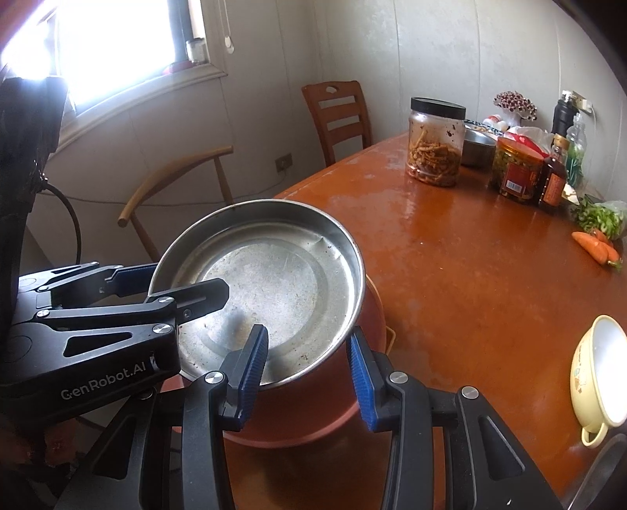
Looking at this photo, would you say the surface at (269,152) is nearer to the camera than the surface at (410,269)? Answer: No
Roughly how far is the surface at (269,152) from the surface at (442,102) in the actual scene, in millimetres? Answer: 955
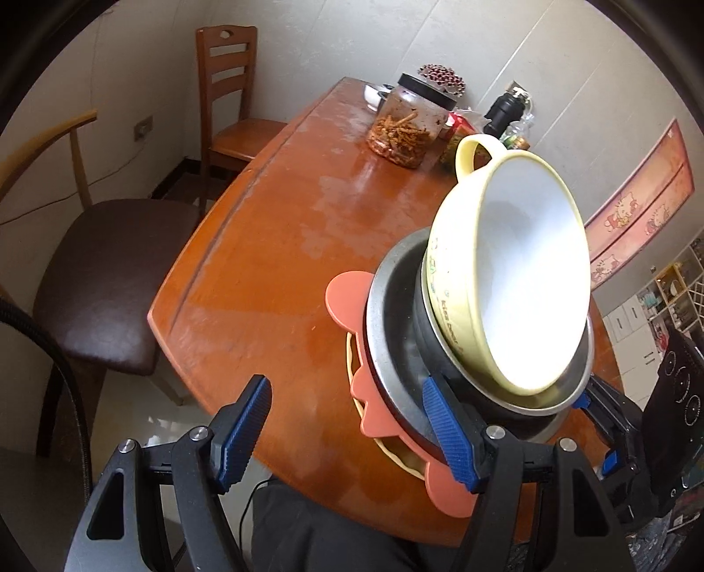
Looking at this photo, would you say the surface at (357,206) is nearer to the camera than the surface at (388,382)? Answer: No
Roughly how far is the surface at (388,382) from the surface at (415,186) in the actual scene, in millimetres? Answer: 318
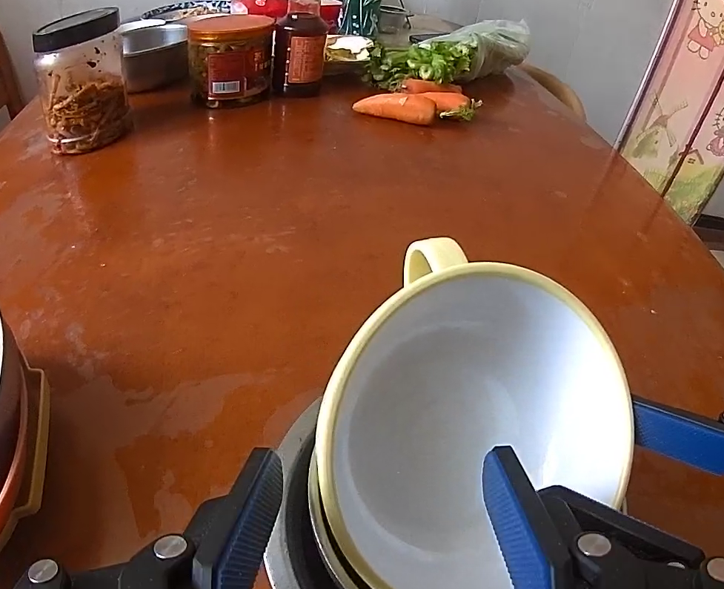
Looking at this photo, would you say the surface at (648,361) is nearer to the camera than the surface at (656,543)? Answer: No
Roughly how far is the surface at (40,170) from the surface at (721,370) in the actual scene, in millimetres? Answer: 649
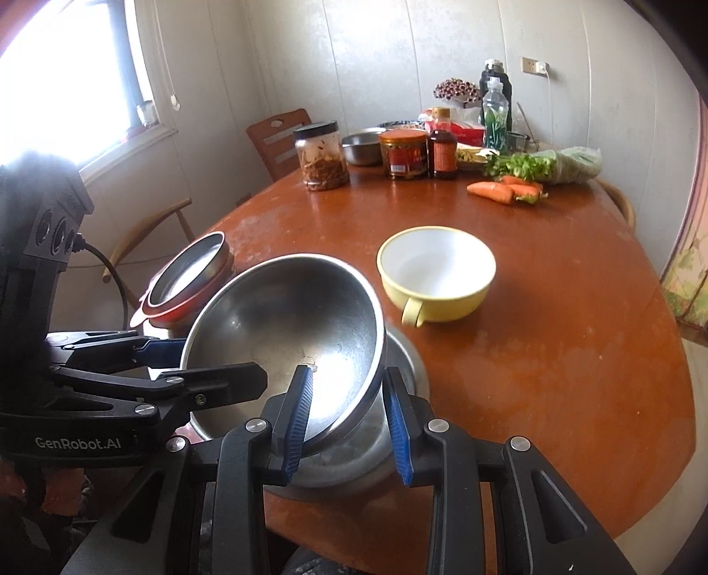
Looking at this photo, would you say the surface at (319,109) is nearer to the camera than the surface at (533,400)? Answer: No
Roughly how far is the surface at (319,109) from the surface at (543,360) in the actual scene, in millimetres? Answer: 1479
